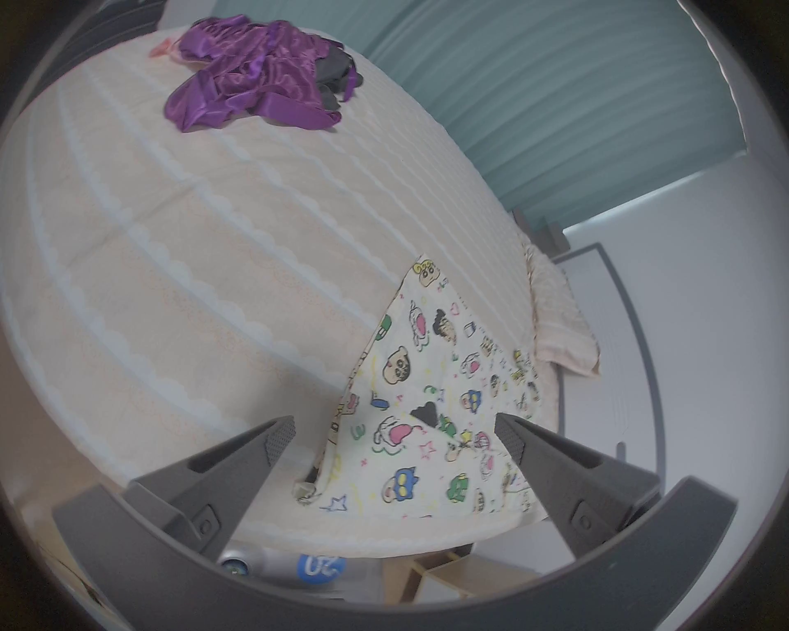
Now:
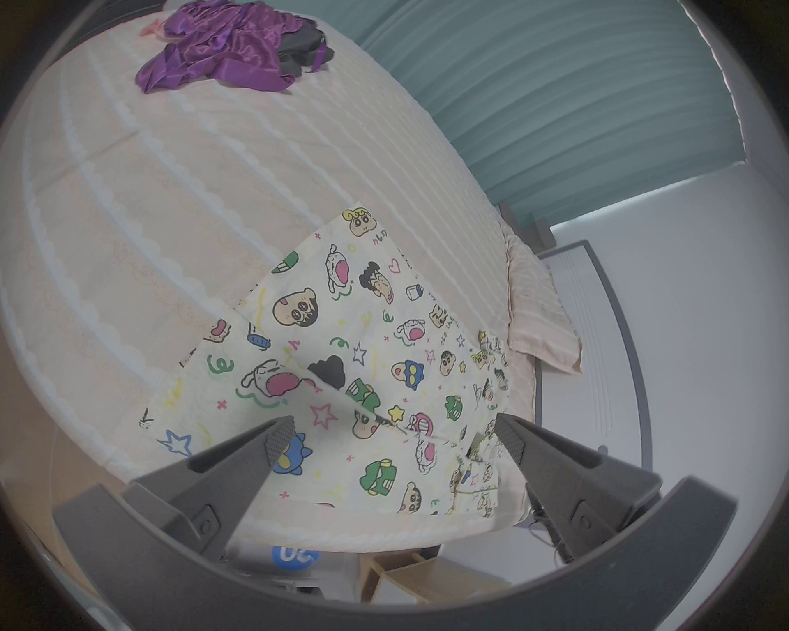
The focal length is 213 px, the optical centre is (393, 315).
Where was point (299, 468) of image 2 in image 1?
[411, 493]
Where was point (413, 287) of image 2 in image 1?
[469, 325]
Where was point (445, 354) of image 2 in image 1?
[493, 378]
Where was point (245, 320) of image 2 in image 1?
[367, 389]
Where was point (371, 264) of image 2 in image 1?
[439, 311]
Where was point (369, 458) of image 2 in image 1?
[452, 475]
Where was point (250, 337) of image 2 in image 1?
[373, 401]
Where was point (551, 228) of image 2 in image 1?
[564, 231]
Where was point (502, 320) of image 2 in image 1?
[530, 334]
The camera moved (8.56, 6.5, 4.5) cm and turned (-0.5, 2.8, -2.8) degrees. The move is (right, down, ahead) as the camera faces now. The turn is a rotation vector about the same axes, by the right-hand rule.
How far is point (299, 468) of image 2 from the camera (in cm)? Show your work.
In image 1: (411, 493)
Lens distortion: too large to triangulate
Depth: about 15.4 cm
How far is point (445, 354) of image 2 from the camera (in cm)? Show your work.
In image 1: (493, 378)
Lens distortion: too large to triangulate
Depth: about 36.5 cm
